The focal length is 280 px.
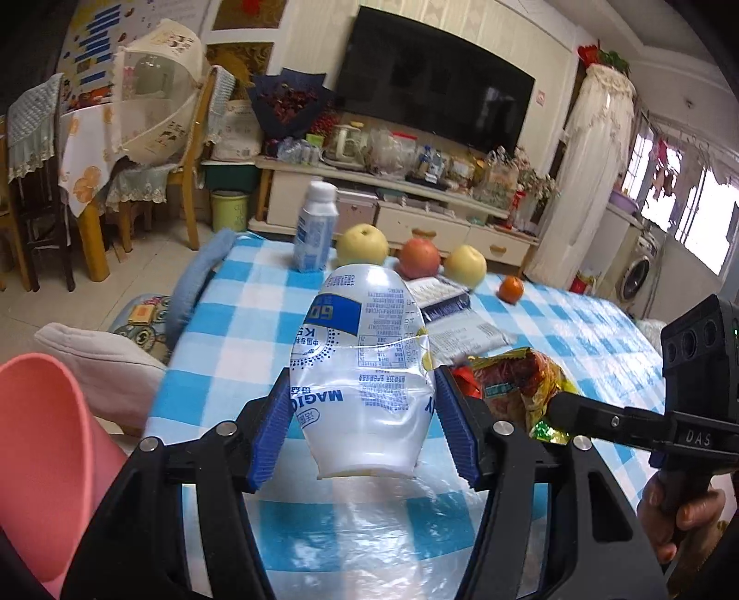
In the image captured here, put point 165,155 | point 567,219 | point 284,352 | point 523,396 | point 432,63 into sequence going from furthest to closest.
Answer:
point 567,219, point 432,63, point 165,155, point 284,352, point 523,396

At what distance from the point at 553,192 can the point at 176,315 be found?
2079 millimetres

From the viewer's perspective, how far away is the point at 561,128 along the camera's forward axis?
4.645ft

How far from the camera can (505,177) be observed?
4.705ft

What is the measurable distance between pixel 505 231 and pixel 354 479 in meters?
1.755

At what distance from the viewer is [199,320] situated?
28.8cm

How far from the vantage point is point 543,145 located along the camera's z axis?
155.1 cm

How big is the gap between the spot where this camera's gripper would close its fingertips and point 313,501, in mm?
125

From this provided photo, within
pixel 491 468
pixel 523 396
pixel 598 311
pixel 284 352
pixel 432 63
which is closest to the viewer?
pixel 491 468

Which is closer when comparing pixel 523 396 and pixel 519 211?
pixel 523 396

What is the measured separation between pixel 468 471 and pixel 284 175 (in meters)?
1.394

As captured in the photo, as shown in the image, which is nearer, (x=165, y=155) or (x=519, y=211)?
(x=165, y=155)

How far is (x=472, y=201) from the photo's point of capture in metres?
1.485

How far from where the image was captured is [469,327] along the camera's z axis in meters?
0.314

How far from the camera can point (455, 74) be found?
1197 mm

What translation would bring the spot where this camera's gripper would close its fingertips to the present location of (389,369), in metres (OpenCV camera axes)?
(0.009, -0.010, -0.028)

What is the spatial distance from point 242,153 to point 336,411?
151.1 cm

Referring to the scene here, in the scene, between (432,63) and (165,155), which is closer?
(165,155)

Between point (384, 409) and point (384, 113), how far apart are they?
165.9 cm

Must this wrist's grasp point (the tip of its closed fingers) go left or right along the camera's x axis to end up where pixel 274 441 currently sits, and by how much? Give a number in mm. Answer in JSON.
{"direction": "left", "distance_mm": 28}

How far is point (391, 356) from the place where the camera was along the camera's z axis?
10.7 centimetres

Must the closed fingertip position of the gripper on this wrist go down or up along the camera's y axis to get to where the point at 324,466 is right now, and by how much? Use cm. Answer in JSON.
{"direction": "down", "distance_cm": 2.3}

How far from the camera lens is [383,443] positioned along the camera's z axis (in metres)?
0.088

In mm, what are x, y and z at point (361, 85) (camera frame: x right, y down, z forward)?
(-18, -1181, 1218)

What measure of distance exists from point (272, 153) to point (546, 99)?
1906 mm

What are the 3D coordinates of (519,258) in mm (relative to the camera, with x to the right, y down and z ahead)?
(1062, -296, 1725)

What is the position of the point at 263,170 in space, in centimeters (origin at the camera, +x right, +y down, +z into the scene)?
(-49.5, -63.9, 121.8)
